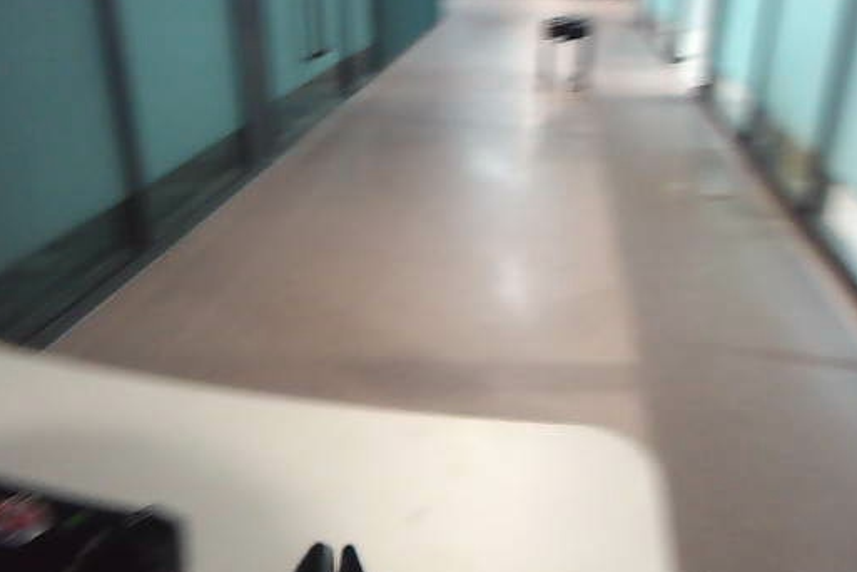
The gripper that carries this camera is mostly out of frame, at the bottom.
### Measure the gap from the fingertips to the remote control at <10, 551>. Reply in plain English.
approx 42.0 centimetres

